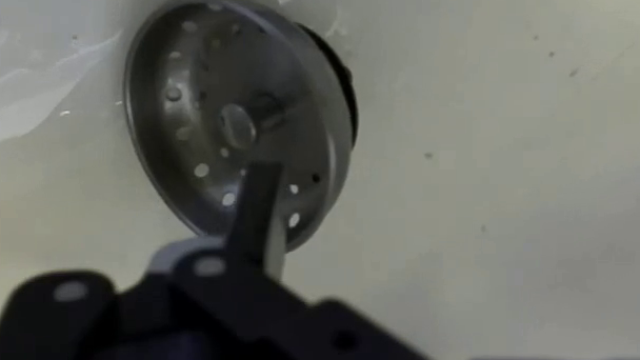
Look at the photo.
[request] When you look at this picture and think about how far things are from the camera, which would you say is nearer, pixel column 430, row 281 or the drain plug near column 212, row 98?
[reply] The drain plug near column 212, row 98
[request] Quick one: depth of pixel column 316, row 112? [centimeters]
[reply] 22.4 centimeters
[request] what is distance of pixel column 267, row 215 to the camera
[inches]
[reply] 5.3 inches
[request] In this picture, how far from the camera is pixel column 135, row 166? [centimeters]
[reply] 26.3 centimeters
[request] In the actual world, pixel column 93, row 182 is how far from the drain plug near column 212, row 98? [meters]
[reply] 0.051 meters
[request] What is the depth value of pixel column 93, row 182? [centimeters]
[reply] 26.0 centimeters
